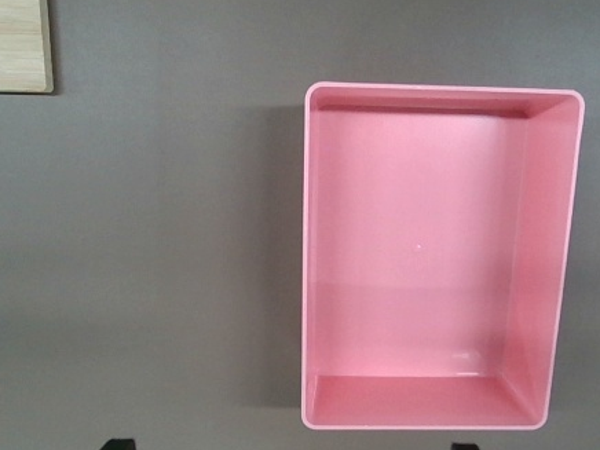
Tell me how far into the scene pixel 88,201 sits, measured from the camera.
Answer: 0.576 m.
What distance is there between pixel 88,201 and pixel 136,361?
Answer: 0.183 m.
Estimate the true distance between pixel 285,238 and pixel 445,190.
Answer: 0.178 m.
How far does the camera sit from pixel 318,161?
Answer: 0.563 m.
